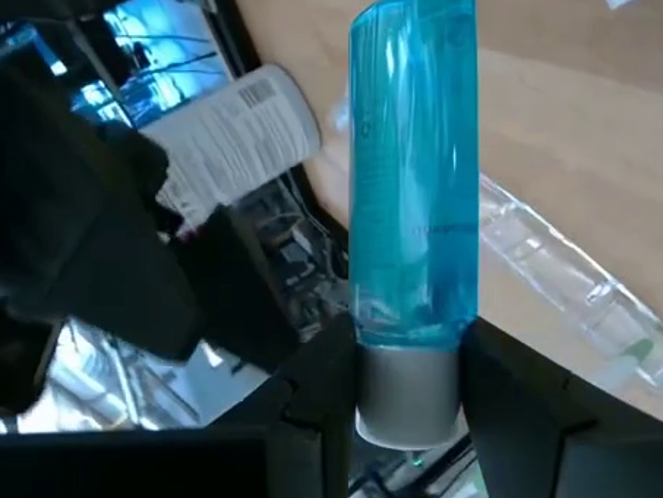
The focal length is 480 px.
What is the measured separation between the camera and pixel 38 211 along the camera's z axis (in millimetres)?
118

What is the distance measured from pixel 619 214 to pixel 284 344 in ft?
0.539

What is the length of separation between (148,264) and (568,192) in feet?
0.659

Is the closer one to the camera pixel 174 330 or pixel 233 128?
pixel 174 330

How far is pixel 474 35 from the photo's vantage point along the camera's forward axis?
0.088 m

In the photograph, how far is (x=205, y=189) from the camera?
18.04 inches

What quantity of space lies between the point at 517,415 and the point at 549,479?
0.036 ft

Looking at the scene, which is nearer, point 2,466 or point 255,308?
point 2,466

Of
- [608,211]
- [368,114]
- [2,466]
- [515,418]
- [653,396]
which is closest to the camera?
[2,466]

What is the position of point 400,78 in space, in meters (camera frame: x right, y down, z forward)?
(0.013, -0.032, 0.087)

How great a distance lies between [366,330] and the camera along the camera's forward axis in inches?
3.74

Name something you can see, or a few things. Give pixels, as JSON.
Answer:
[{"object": "clear wrapper", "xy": [596, 302]}]

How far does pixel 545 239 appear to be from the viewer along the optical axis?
26.5cm

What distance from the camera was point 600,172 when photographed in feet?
0.661

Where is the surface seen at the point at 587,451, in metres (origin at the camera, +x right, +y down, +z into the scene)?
(0.029, 0.023, 0.051)

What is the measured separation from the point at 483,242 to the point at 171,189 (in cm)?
28.2

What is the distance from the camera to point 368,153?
0.094 meters

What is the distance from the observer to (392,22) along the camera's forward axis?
86 millimetres
